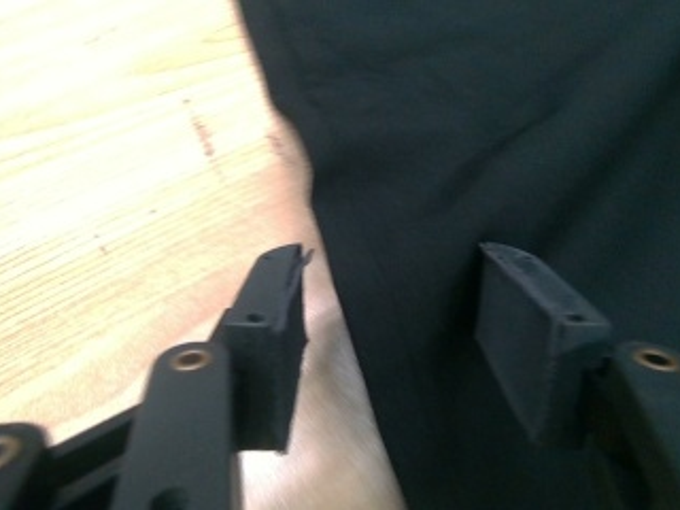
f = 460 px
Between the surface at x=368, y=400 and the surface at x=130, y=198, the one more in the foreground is the surface at x=368, y=400.
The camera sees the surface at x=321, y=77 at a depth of 16.4 centimetres.
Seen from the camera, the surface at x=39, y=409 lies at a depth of 12.3 centimetres.
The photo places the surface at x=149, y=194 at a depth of 15.1 centimetres.
